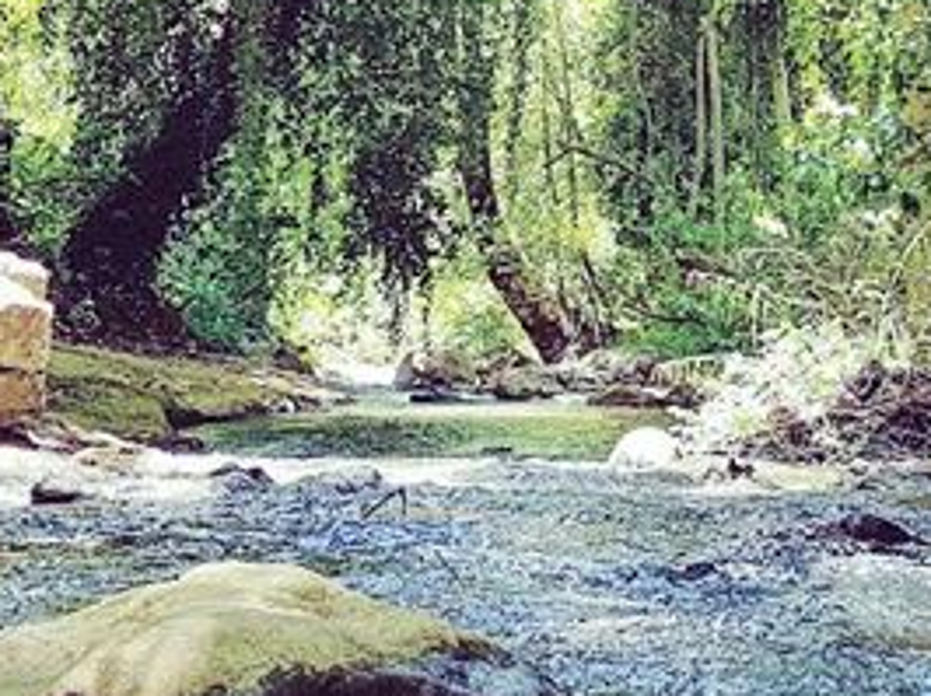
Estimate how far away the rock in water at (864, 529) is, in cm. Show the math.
Endpoints: (828, 521), (918, 546)
True size ≈ 26.5 cm
Size in the image = √((918 - 828)² + (546 - 521)²) = 93 px
Focal length ≈ 1700 px
Depth = focal length · true size / size in the image = 1700 · 26.5 / 93 = 484.4 cm
